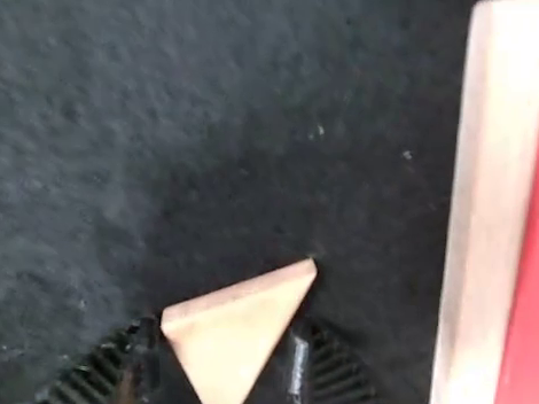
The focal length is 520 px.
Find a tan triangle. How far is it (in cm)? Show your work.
Location: (224, 333)
Edges: (186, 302), (272, 351)
Span in pixels = sqrt((272 - 186)**2 + (351 - 302)**2) = 99 px
Actual span ~ 2.3 cm
Depth = focal length * actual span / span in pixels = 520 * 2.3 / 99 = 12.1 cm
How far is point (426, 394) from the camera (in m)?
0.129
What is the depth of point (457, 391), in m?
0.123
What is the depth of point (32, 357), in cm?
13.5
